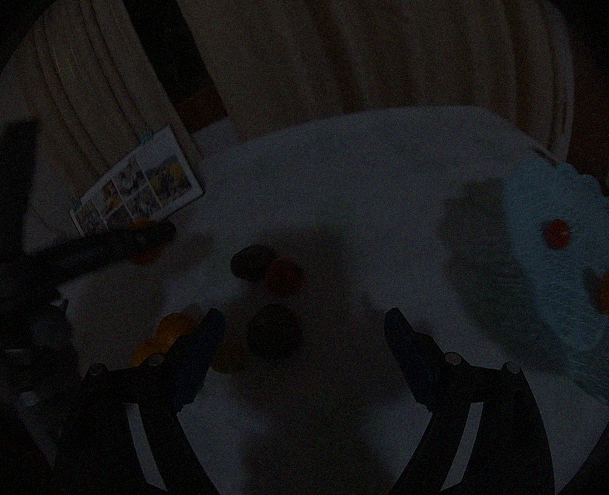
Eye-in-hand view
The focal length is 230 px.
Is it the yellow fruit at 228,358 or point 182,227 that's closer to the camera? The yellow fruit at 228,358
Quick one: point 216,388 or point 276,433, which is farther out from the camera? Point 216,388
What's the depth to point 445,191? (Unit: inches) 8.0 inches
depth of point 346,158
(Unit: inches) 11.7 inches
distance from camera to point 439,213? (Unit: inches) 7.4 inches
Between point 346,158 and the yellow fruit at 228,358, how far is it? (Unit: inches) 10.8 inches
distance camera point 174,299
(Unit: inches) 8.7 inches
